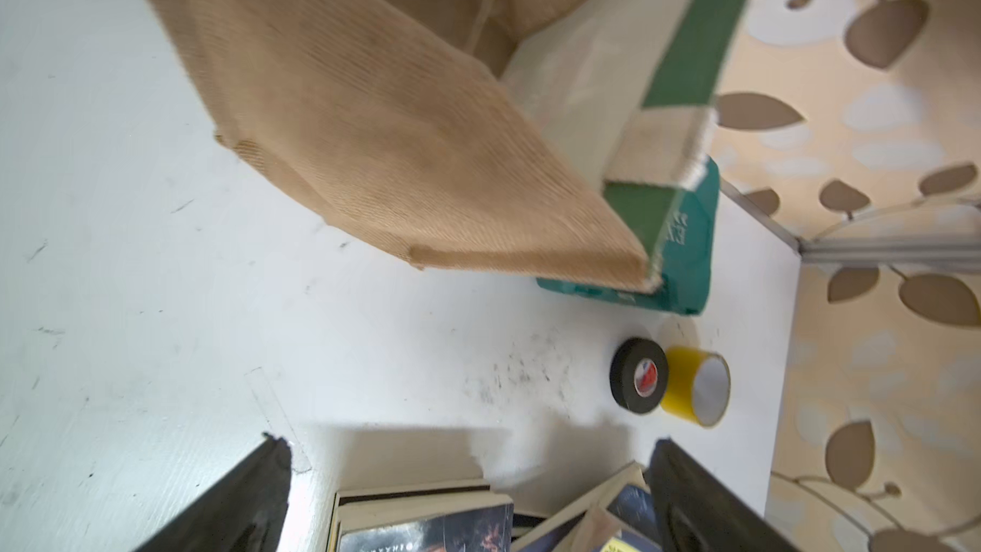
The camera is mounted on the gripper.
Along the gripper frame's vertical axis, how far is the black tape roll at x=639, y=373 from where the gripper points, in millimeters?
236 millimeters down
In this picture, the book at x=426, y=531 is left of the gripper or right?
left
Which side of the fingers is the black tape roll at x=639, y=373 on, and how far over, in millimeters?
209 millimeters to the right
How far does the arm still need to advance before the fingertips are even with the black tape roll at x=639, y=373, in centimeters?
27.4 centimeters
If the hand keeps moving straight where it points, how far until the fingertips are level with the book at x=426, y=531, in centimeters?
9.5 centimeters
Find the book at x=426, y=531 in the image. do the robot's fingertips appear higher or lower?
higher
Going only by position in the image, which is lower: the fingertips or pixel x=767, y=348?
the fingertips
